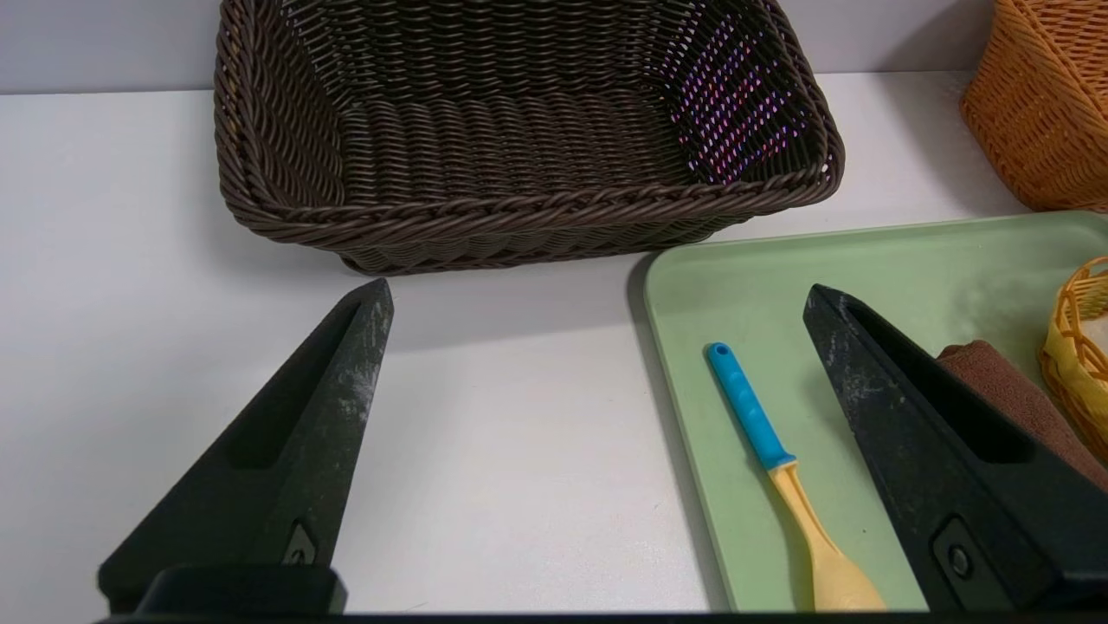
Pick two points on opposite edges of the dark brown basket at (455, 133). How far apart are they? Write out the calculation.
Real size ≈ 29.9 cm
Edges: (215, 136), (839, 136)
Apparent size = 839 − 215 = 624 px
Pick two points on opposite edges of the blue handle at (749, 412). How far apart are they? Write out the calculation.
Real size ≈ 7.5 cm
Edges: (709, 345), (780, 464)
Apparent size = √((780 − 709)² + (464 − 345)²) = 139 px
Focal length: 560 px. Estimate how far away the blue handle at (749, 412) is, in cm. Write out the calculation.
Depth = focal length × real size / apparent size = 560 × 7.5 / 139 = 30.2 cm
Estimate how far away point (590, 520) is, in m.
0.285
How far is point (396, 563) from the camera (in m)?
0.266
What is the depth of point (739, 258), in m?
0.369
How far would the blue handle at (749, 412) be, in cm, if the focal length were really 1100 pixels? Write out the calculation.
Depth = focal length × real size / apparent size = 1100 × 7.5 / 139 = 59.4 cm
